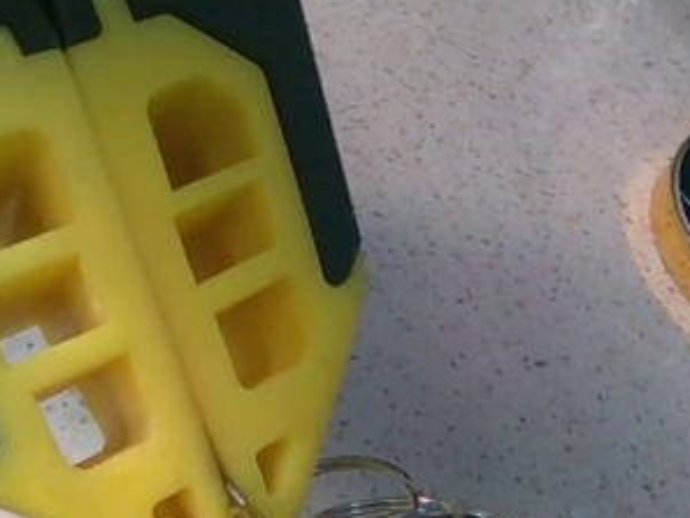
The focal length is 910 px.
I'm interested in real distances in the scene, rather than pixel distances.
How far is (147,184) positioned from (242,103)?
13mm

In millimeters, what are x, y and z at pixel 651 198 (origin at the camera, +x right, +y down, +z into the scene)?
(148, -29, 449)

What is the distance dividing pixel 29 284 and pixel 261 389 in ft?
0.090

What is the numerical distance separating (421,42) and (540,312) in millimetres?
176

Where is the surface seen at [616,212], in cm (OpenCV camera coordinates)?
(12.8, -2.2, 43.9)

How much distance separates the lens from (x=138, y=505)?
3.58 inches

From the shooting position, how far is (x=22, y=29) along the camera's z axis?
0.269 feet

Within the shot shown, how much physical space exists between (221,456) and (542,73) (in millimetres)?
435

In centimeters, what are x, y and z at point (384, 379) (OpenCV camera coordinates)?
(1.5, 4.6, 34.8)

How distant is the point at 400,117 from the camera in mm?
448

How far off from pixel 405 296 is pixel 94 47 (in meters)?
0.298

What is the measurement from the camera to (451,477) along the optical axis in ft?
1.077

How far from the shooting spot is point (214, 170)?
10.3 centimetres

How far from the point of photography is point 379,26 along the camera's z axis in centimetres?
49.2

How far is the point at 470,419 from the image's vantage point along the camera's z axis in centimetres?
34.6

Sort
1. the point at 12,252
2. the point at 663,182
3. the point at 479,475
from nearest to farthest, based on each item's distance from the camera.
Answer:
the point at 12,252 → the point at 479,475 → the point at 663,182

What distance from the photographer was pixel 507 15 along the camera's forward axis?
0.526 meters

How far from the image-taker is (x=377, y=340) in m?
0.360

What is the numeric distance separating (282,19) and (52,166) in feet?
0.094

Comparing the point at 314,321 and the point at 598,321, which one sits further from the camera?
the point at 598,321

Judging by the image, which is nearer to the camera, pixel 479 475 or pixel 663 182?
pixel 479 475

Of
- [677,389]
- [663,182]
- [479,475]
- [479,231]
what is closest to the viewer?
[479,475]

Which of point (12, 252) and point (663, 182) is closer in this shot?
point (12, 252)
